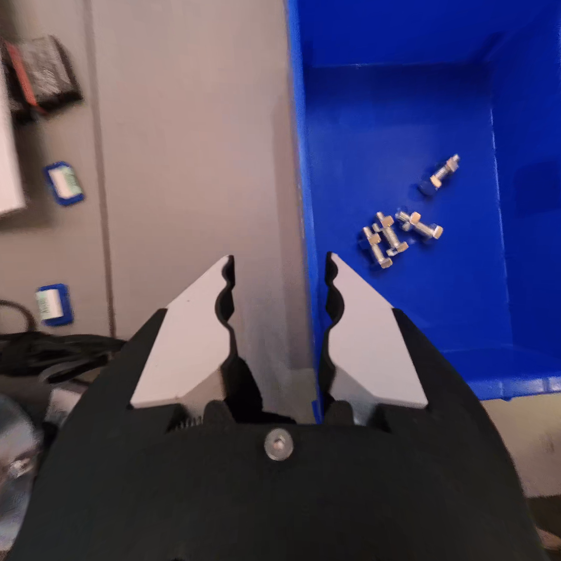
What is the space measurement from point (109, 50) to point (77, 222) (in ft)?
0.506

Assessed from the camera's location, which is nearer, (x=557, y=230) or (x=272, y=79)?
(x=557, y=230)

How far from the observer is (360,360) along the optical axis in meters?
0.071

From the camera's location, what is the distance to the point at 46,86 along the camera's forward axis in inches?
8.06

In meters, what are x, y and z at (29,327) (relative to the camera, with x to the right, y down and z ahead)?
(-0.227, 0.042, 0.213)

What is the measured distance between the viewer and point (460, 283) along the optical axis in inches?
8.45

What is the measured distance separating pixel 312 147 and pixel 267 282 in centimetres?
12.7

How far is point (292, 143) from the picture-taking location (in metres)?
0.213

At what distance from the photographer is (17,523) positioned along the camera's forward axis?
0.570 feet

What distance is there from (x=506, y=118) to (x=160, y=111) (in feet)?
0.998

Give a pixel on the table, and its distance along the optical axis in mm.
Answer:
(188, 136), 211 mm

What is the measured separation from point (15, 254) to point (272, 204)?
237 mm

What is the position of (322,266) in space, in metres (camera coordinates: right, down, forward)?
(0.037, -0.012, 0.208)

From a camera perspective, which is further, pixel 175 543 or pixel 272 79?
pixel 272 79

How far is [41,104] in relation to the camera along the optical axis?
205 millimetres

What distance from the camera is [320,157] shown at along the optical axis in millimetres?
209

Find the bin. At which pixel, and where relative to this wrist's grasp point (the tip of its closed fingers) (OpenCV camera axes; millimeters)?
(394, 121), offset (103, -128, 61)

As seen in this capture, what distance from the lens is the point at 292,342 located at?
21.2cm

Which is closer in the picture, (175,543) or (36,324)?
(175,543)
